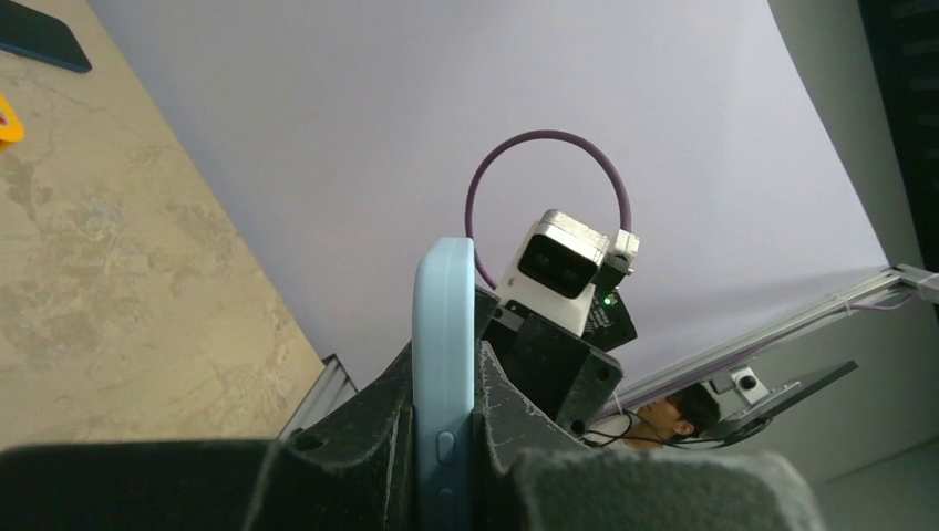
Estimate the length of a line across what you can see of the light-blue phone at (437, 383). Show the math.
Physical span ≈ 1.2 cm
Edges: (413, 383), (474, 383)
Apparent span = 474 − 413 = 61 px
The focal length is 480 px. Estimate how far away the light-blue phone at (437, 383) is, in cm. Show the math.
Depth = focal length × physical span ÷ apparent span = 480 × 1.2 ÷ 61 = 9.4 cm
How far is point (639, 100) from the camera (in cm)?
74.1
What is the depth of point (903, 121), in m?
2.066
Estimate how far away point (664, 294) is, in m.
0.810
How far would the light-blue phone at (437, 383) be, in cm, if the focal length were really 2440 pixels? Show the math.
Depth = focal length × physical span ÷ apparent span = 2440 × 1.2 ÷ 61 = 48.0 cm
